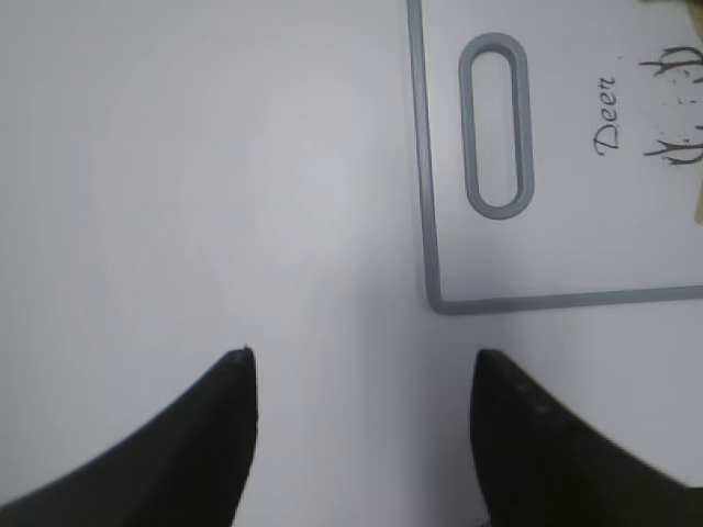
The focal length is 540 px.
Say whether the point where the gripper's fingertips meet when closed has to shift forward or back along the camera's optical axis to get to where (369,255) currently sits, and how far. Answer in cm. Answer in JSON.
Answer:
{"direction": "forward", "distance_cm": 22.2}

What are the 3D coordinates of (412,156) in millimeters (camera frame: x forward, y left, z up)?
(336, -36, 57)

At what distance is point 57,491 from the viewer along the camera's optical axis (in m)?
0.07

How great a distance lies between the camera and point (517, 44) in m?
0.32

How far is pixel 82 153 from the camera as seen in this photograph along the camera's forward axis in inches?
14.02

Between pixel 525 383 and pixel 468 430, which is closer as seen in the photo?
pixel 525 383

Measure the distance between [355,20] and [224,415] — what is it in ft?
0.97

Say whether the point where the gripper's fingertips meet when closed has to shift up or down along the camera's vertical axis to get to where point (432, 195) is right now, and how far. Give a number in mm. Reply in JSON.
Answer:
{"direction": "up", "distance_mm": 65}

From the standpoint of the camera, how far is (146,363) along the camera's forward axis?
0.36 meters

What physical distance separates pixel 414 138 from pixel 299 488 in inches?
9.33

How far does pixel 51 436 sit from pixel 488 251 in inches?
12.44

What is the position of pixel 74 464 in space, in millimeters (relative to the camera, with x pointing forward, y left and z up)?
(368, 190, -146)

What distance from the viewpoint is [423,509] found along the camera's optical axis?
0.35 meters

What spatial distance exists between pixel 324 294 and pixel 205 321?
0.265 feet

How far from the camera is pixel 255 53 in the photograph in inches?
13.44

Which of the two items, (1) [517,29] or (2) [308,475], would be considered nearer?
(1) [517,29]

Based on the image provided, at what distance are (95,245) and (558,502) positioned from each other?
1.147 ft

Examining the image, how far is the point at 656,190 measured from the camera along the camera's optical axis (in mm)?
321

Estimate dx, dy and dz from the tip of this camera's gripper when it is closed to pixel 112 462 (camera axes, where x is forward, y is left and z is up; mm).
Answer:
(-45, 36, 3)

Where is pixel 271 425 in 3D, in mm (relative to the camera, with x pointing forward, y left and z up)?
(354, 54, -116)

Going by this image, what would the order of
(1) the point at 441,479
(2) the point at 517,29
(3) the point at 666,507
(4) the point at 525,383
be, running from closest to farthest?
(3) the point at 666,507 → (4) the point at 525,383 → (2) the point at 517,29 → (1) the point at 441,479

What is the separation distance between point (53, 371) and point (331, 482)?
20.0 centimetres

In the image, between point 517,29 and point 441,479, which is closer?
point 517,29

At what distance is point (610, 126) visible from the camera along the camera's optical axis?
0.32 meters

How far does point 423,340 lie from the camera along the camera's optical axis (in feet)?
1.12

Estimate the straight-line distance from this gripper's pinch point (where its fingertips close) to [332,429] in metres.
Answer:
0.25

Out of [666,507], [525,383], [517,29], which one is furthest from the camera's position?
[517,29]
